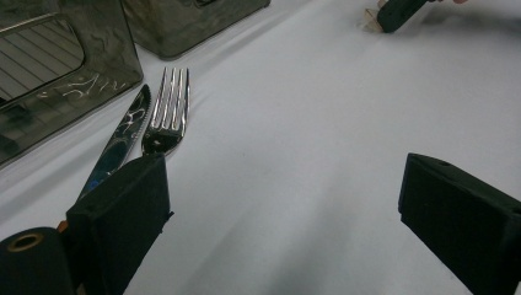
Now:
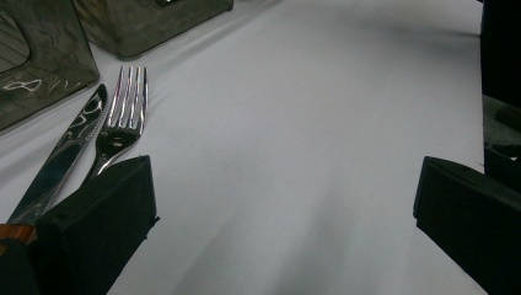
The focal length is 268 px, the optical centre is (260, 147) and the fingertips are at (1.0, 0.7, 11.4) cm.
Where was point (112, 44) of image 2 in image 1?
[154, 44]
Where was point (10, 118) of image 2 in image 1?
[65, 118]
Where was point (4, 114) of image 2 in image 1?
[60, 115]
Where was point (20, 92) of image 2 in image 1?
[74, 95]
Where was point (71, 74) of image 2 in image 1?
[119, 75]
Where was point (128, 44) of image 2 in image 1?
[169, 44]
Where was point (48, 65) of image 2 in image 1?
[99, 67]
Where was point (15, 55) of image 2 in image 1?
[72, 59]
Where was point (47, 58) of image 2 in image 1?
[98, 60]
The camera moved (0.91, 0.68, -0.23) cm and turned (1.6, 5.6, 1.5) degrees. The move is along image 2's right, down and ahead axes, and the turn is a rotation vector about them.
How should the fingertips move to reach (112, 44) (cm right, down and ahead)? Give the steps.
Match in image 1: (154, 44)
Lens distortion: small
Corrected for the turn = (154, 44) rotated by (-1.6, -5.6, -1.5) degrees = (121, 51)
Shift in x = 121 - 112 = 9 px, too small to triangulate
Depth by eye ≈ 20.2 cm
Right of the camera = (x - centre x) · depth / focal length = (112 - 260) · 20.2 / 268 = -11.2 cm
Down from the camera = (y - centre y) · depth / focal length = (44 - 147) · 20.2 / 268 = -7.8 cm
From the fingertips = (right, down, depth) - fingertips = (-11.2, -7.8, 20.2) - (1.0, 0.7, 11.4) = (-12.2, -8.5, 8.8) cm
Between the fingers? no
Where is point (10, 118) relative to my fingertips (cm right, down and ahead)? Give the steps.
Match in image 1: (65, 118)
Lens distortion: small
Corrected for the turn = (65, 118) rotated by (-1.6, -5.6, -1.5) degrees = (22, 129)
Shift in x = 22 - 10 = 12 px
Pixels from centre = 22 - 260 = -238 px
Depth = (focal length · move right - pixels from centre · move ahead) / shift = (268 · 0.91 - (-238) · (-0.23)) / 12 = (243.88 - 54.74) / 12 = 189.14 / 12 = 15.8 cm
Right of the camera ≈ -14.9 cm
Down from the camera ≈ -1.7 cm
From the fingertips = (right, down, depth) - fingertips = (-14.9, -1.7, 15.8) - (1.0, 0.7, 11.4) = (-15.9, -2.4, 4.4) cm
Between the fingers? no
